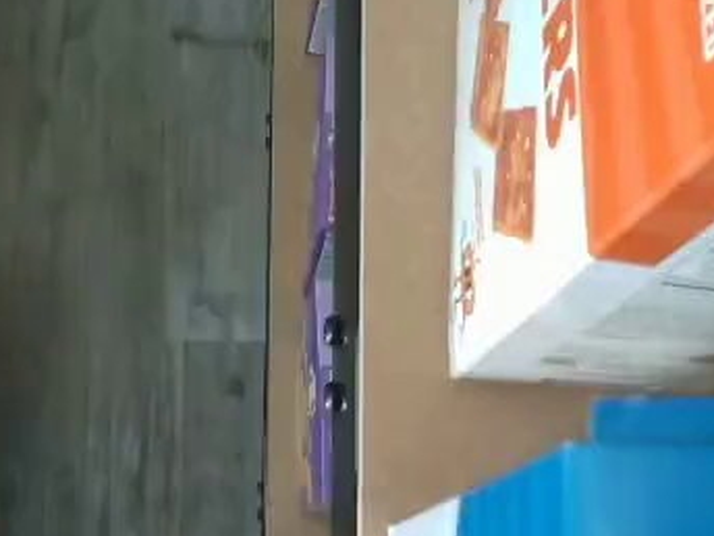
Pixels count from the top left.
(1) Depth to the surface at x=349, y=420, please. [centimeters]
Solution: 35.6
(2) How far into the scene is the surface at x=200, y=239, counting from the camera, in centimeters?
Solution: 107.4
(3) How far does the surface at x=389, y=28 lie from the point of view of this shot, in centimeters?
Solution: 35.2
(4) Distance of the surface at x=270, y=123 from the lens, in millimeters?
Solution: 1052
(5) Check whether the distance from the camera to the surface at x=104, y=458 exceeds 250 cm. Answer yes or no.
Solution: No
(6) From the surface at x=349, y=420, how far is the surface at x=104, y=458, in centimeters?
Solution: 70.2
